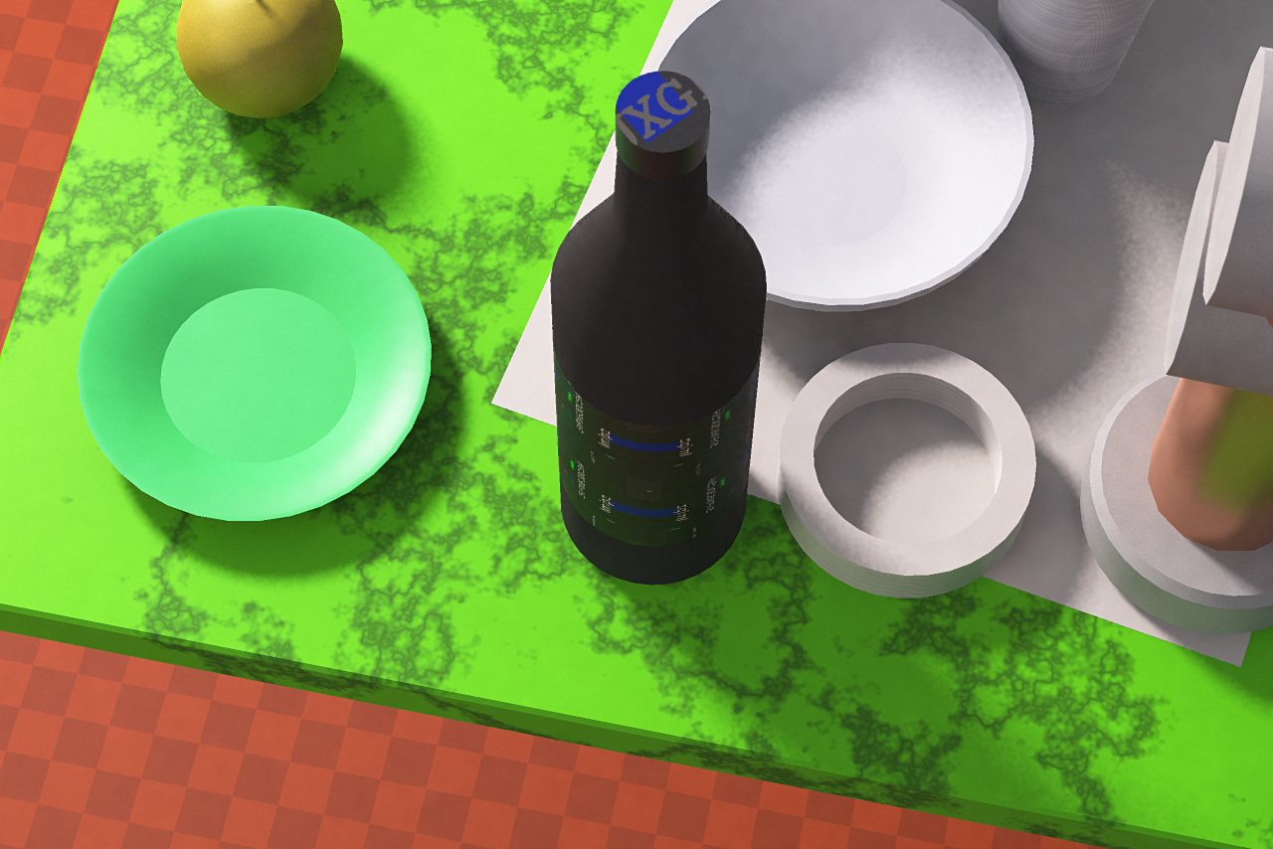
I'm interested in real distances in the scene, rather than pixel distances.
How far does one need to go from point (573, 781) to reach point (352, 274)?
0.89m

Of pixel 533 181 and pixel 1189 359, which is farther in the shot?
pixel 533 181

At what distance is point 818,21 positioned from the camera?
4.098ft

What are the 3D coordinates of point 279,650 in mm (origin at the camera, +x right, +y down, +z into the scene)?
(-142, 90, 1146)

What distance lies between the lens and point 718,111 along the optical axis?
4.074ft

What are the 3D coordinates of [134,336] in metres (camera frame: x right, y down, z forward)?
(-0.208, -0.037, 1.193)

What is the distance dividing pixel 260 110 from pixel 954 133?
29.7 cm

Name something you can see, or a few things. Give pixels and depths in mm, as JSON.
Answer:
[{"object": "plate", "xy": [254, 363], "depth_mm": 1196}, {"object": "bottle", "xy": [656, 350], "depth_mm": 981}]

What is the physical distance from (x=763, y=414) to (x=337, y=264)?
18.9cm

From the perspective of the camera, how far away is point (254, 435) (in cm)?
118.2

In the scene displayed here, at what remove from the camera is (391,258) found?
3.941ft

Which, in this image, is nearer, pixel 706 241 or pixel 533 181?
pixel 706 241

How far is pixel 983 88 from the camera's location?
4.034 ft

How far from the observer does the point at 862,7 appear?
1245 millimetres

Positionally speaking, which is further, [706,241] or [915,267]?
[915,267]

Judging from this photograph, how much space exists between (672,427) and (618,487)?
61 mm

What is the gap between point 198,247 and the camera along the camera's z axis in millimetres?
1208

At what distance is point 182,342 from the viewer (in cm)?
120.0
